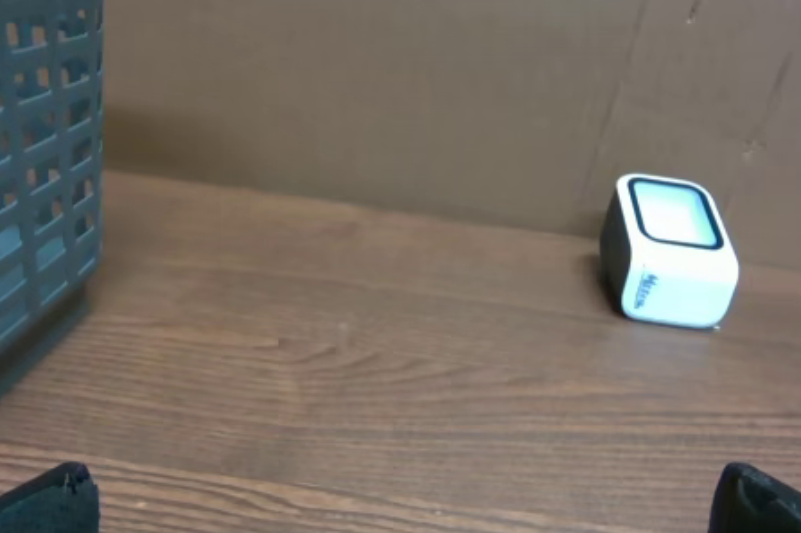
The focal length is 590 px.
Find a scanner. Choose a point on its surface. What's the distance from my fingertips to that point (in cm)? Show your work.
Where the fingertips would meet: pixel (389, 497), depth: about 9.5 cm
Scanner: pixel (672, 250), depth: about 47.1 cm
Ahead = object depth - fingertip depth = 47.1 - 9.5 = 37.6 cm
Right of the fingertips: about 22.5 cm
Down from the fingertips: about -6.7 cm
Straight-line distance = sqrt(ahead^2 + right^2 + down^2) = sqrt(37.6^2 + 22.5^2 + (-6.7)^2) = 44.3 cm
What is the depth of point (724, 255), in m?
0.475
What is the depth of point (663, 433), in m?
0.374
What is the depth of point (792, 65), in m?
0.536
